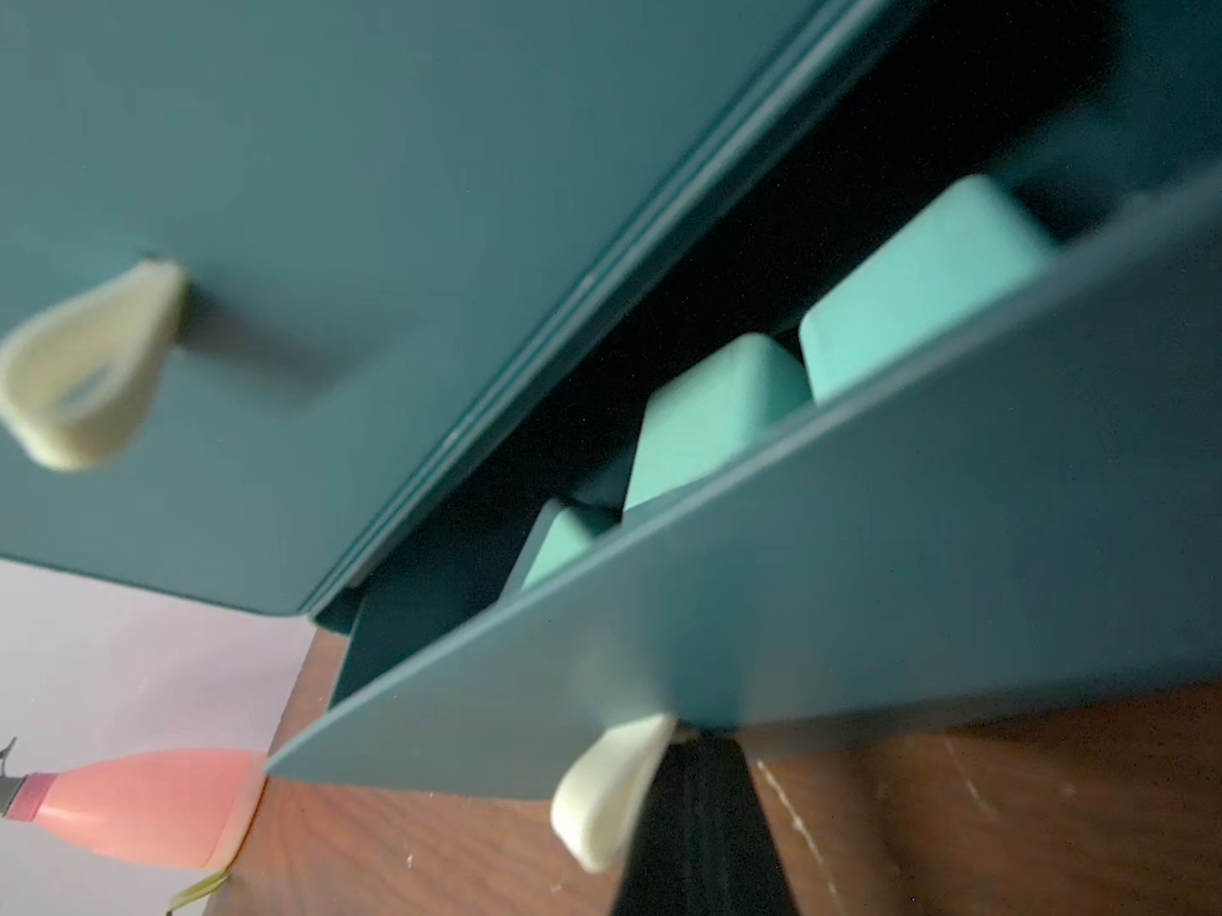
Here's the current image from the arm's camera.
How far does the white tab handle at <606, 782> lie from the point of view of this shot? about 7.9 centimeters
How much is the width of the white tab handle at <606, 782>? about 1.1 centimeters
